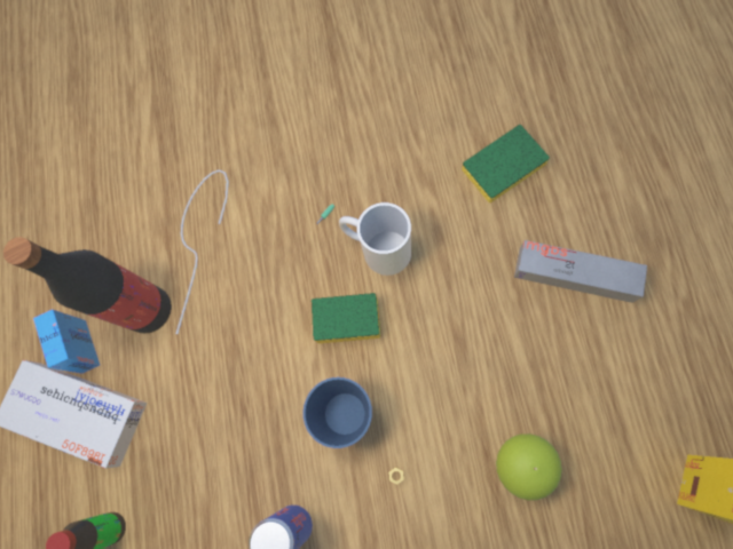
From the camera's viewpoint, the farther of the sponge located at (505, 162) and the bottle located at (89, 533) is the sponge.
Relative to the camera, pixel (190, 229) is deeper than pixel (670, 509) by 16 centimetres.
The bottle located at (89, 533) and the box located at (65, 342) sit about 25 centimetres from each other.
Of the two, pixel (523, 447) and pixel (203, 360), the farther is pixel (203, 360).
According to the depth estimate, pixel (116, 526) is 78 centimetres from the camera.
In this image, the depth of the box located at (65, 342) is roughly 80 centimetres.
